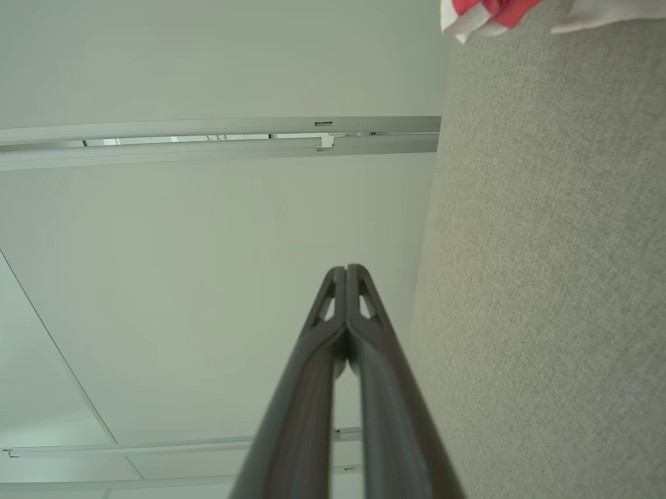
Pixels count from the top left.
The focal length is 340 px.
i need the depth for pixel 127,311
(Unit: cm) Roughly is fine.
85
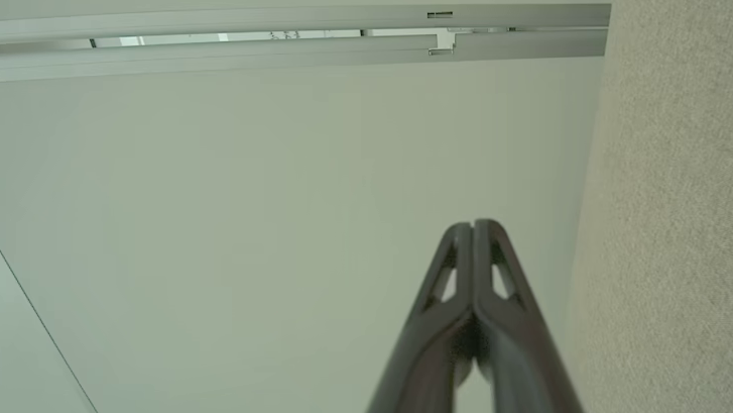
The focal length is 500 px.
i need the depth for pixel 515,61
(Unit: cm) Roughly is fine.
68
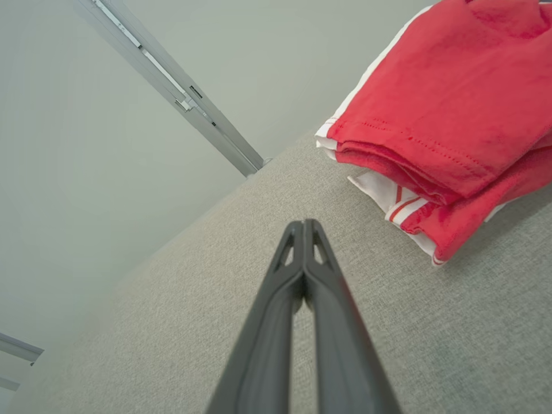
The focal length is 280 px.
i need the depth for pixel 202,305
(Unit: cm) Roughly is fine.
29
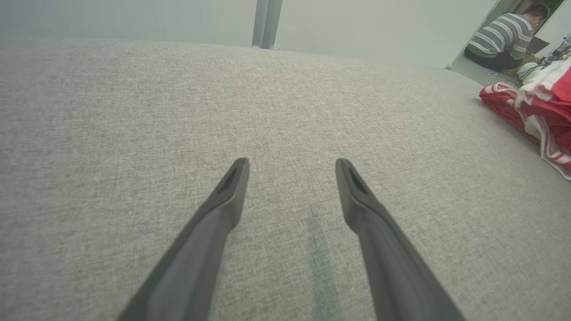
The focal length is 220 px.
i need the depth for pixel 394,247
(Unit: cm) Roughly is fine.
6
